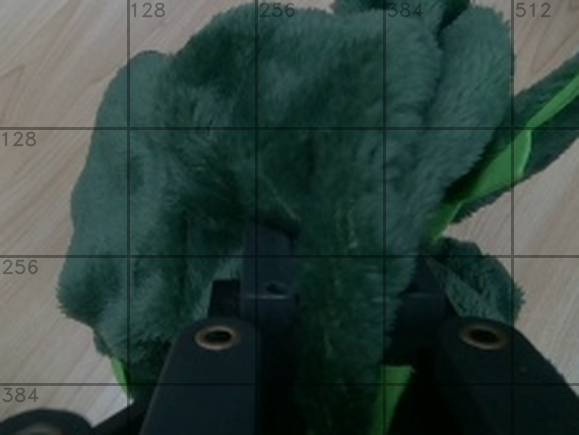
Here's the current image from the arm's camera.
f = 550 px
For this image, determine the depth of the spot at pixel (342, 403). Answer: 7.4cm.
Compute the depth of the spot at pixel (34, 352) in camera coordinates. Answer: 29.7cm.
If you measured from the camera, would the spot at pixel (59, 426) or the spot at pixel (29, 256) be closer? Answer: The spot at pixel (59, 426).
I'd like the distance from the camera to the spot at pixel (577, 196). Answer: 30.3cm.
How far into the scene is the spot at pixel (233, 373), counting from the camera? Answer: 6.6cm.
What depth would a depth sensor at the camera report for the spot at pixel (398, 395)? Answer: 7.6cm.
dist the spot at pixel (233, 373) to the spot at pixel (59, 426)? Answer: 2.0cm.
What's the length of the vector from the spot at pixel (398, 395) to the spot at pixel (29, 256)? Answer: 28.9cm.
